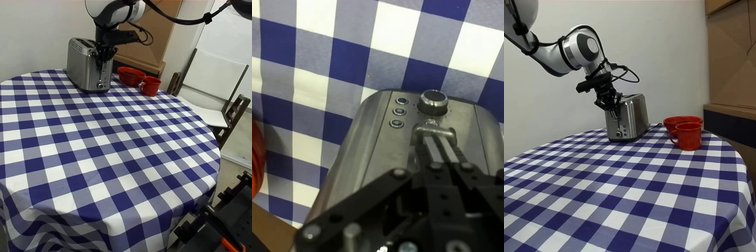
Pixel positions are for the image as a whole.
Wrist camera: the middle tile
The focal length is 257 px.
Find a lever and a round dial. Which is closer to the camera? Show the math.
Lever: at (434, 131), depth ≈ 18.4 cm
Round dial: at (433, 103), depth ≈ 21.9 cm
Depths: 18.4 < 21.9
Closer: lever
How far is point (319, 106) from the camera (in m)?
0.307
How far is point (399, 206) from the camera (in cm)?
12.1
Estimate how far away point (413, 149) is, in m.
0.187
